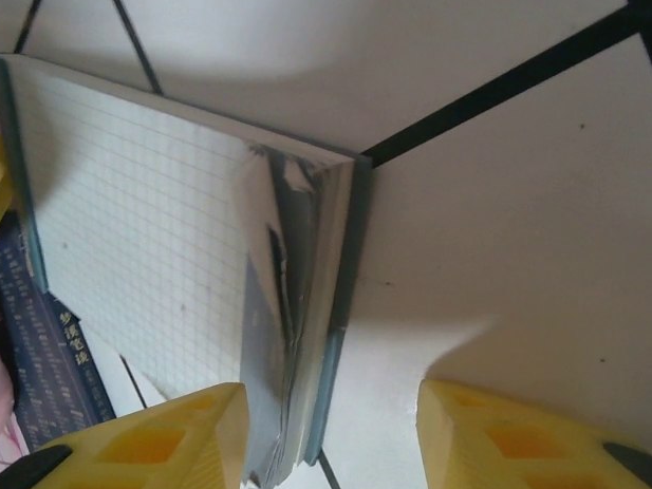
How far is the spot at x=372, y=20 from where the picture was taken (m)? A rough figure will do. approx. 0.08 m
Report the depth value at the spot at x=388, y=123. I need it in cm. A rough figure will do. approx. 8 cm
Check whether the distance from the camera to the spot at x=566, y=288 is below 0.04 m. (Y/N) N
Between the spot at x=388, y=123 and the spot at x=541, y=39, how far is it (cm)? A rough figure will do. approx. 3 cm
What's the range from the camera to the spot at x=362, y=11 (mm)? approx. 76 mm
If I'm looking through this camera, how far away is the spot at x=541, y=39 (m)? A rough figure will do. approx. 0.06 m
